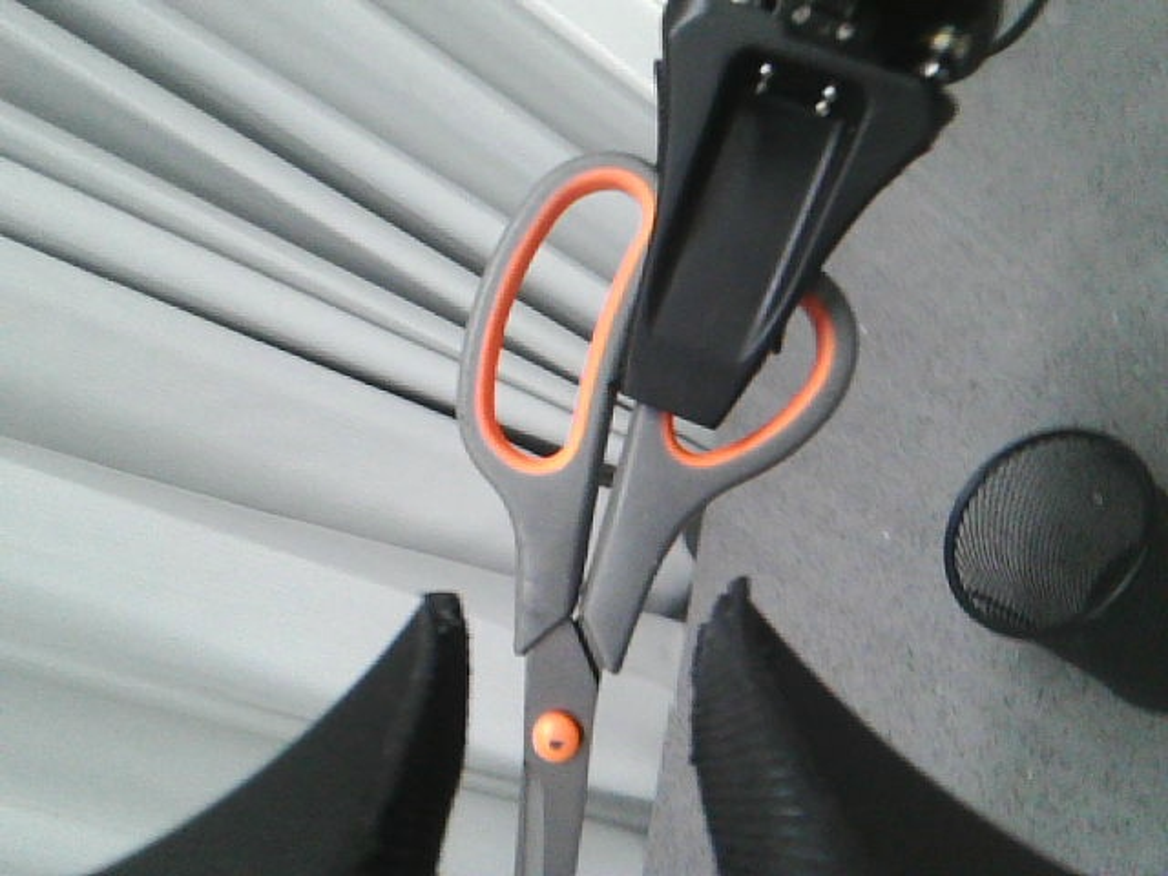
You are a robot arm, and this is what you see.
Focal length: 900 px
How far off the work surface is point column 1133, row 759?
0.0 in.
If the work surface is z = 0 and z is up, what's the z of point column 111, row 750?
13.1 in.
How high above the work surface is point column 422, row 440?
9.2 in.
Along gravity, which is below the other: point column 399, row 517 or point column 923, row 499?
Point column 923, row 499.
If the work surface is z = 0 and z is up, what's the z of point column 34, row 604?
15.7 in.
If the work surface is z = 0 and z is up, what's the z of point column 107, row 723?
13.4 in.
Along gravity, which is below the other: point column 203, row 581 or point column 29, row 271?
Point column 203, row 581.
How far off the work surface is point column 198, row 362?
15.3 in.
